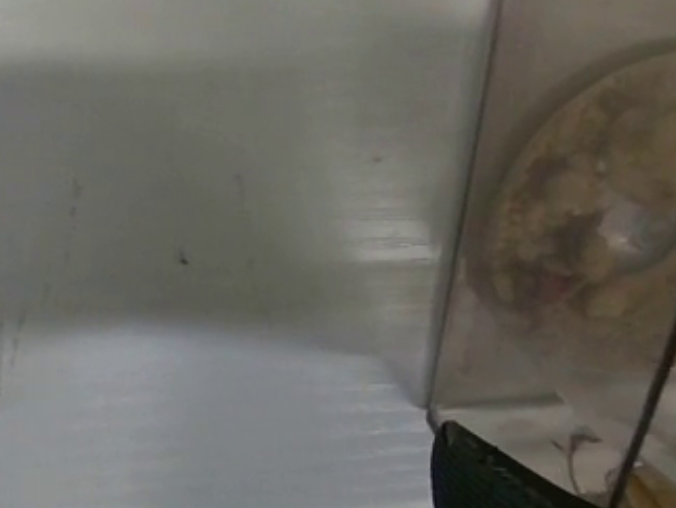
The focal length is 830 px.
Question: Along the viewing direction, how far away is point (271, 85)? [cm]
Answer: 13.4 cm

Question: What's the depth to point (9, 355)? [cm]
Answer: 14.1 cm

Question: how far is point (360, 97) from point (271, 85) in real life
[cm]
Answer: 1.5 cm

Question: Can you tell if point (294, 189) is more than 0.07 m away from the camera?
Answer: yes

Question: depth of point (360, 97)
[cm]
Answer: 13.9 cm

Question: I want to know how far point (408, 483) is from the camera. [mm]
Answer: 180 mm

